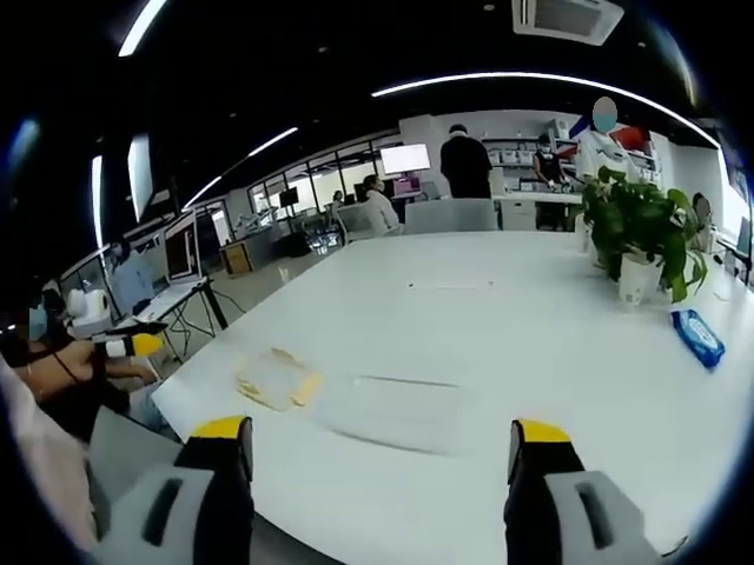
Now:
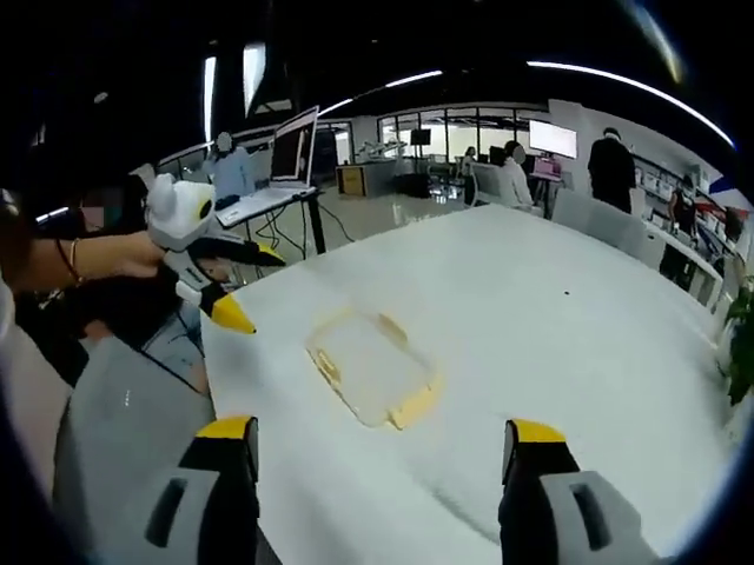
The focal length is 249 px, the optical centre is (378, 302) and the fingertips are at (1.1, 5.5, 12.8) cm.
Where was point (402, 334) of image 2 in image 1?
[299, 362]
